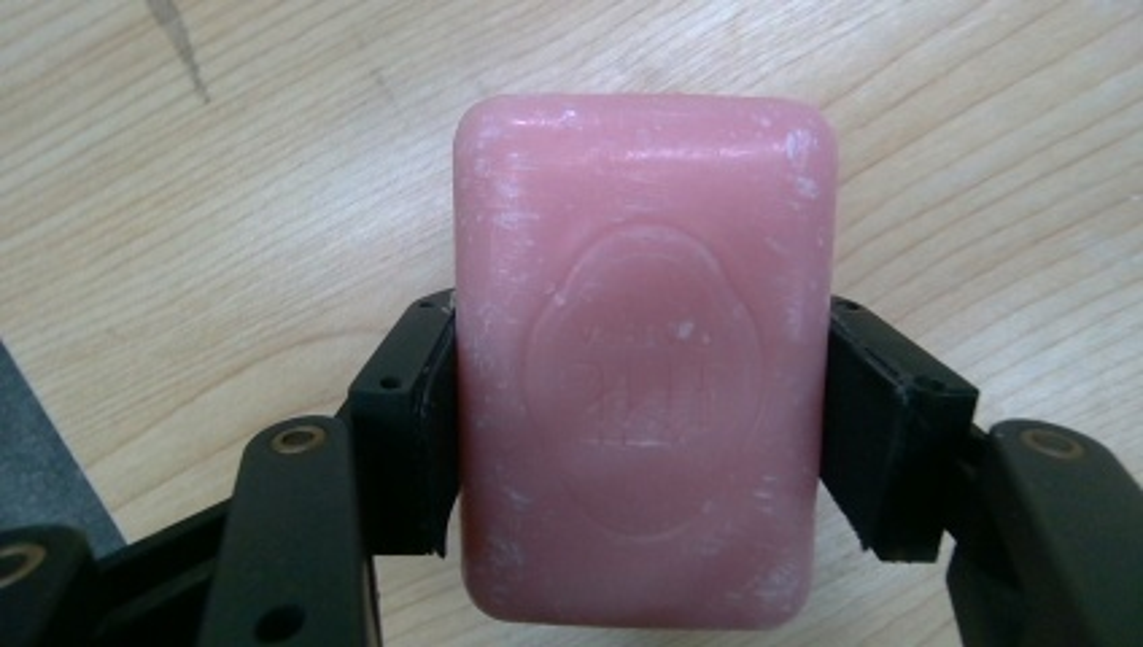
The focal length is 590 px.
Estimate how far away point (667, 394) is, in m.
0.077
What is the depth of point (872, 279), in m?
0.121
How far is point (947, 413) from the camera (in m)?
0.068
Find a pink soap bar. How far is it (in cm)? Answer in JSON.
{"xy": [645, 203], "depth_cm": 7.3}
